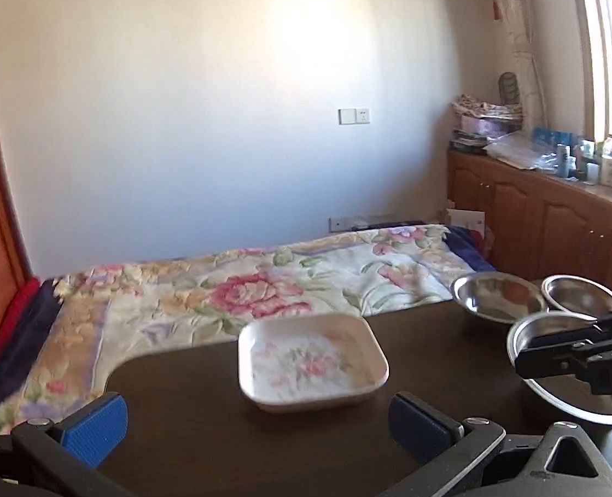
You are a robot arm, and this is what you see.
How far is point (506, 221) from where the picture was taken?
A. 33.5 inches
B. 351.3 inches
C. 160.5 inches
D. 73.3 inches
D
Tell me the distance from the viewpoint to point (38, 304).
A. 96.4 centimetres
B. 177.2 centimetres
A
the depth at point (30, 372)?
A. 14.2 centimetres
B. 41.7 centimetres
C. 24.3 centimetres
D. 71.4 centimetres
D
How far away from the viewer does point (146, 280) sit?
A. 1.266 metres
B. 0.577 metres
A
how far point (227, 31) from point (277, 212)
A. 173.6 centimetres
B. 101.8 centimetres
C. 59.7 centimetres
B
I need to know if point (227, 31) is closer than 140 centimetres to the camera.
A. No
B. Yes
A
